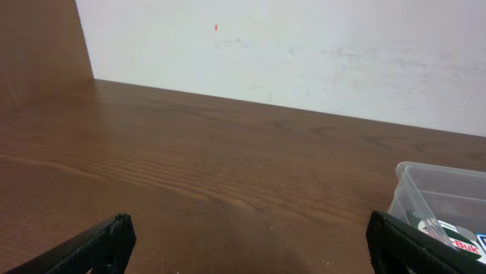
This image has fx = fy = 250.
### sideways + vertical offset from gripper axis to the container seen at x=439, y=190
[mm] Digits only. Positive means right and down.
228, 108

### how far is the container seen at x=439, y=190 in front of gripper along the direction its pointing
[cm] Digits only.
15.9

